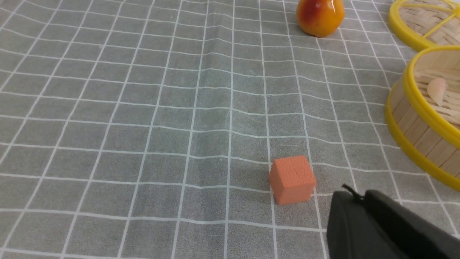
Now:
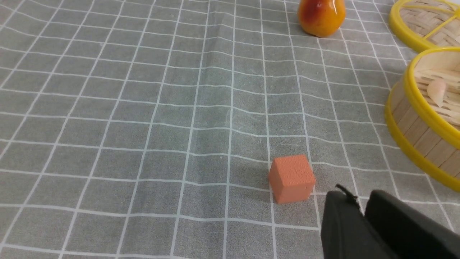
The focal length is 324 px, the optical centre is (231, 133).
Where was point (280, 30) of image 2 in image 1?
[279, 30]
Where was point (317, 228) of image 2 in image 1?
[318, 230]
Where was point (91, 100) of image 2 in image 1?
[91, 103]
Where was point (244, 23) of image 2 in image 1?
[243, 24]
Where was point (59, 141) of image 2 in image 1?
[60, 144]
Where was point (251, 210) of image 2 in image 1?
[252, 212]
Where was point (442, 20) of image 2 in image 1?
[442, 18]
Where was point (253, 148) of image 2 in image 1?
[253, 150]
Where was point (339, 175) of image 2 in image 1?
[339, 175]
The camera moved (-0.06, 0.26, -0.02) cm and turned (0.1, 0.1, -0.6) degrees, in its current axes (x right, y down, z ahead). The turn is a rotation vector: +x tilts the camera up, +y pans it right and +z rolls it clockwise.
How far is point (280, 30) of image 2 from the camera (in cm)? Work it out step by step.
Same point in image 1: (279, 30)
Lens distortion: small
Without the rotation = (279, 30) rotated by (-0.1, -0.1, 0.6) degrees = (279, 31)
Parallax in x = 279 - 280 = -1 px, too small to triangulate
Estimated depth: about 56.0 cm
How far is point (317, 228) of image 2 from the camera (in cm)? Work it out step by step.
Same point in image 1: (318, 230)
Lens distortion: small
Without the rotation = (318, 230) rotated by (-0.1, -0.1, 0.6) degrees = (316, 231)
Parallax in y = 231 - 228 = 3 px, too small to triangulate
Estimated depth: about 32.8 cm
